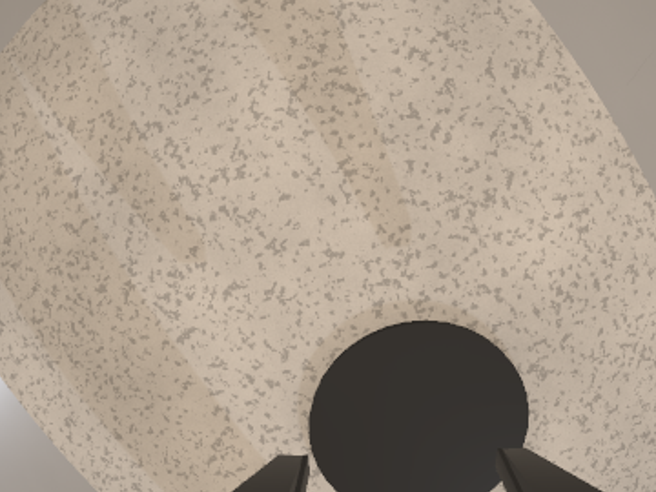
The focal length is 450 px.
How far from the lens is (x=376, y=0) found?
0.15 meters

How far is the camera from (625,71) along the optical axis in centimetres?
14.7

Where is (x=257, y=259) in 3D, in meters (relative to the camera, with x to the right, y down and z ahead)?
(-0.025, 0.005, 0.164)

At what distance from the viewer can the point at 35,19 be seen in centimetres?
16.1

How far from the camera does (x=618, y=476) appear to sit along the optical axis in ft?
0.53

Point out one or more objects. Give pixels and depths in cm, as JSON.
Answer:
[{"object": "coaster", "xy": [416, 420], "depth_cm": 16.1}]

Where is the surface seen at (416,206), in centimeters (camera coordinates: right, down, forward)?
(3.1, -1.4, 15.8)

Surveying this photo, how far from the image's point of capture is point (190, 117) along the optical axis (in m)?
0.16

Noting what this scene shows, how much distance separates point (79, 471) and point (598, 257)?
25.2cm

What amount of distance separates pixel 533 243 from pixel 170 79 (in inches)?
5.85

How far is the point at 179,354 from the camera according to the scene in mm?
169

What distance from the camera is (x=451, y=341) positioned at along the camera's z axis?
0.16 m

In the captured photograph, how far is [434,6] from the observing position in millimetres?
151
